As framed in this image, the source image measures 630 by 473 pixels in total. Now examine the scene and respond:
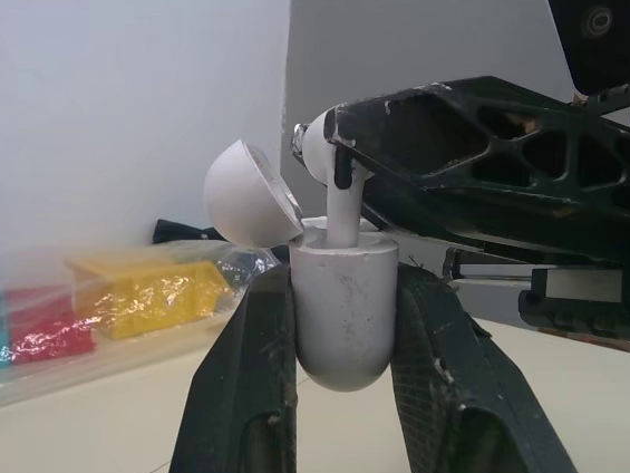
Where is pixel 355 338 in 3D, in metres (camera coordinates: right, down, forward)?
(0.007, 0.018, 0.077)

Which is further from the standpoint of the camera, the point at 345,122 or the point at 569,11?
the point at 569,11

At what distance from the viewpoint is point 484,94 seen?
0.07 meters

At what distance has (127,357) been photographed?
1.377ft

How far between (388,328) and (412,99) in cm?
4.0

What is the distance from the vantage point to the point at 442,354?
0.209ft

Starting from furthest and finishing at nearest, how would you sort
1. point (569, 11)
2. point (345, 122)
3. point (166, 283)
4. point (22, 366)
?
point (166, 283) > point (22, 366) > point (569, 11) > point (345, 122)

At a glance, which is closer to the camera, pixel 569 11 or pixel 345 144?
pixel 345 144

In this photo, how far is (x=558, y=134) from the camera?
0.07 meters

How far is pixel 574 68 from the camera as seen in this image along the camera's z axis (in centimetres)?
11.9

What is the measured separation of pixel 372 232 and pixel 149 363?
40.6 cm

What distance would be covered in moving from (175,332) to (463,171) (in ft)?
1.45

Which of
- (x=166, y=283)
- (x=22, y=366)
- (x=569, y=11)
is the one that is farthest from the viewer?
(x=166, y=283)

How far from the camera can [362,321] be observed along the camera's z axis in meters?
0.08

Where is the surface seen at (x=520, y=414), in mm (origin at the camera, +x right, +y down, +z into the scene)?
(28, 24, 59)

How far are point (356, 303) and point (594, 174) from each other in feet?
0.15

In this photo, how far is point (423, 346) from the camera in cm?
6.7

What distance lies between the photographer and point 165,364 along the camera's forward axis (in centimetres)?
43.7

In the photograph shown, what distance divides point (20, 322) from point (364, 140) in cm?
41.4

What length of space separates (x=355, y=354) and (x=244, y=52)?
840 mm

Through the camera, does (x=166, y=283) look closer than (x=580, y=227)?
No

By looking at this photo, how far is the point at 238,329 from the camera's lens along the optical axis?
0.07m

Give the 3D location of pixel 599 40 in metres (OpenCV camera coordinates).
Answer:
(0.074, -0.051, 0.114)
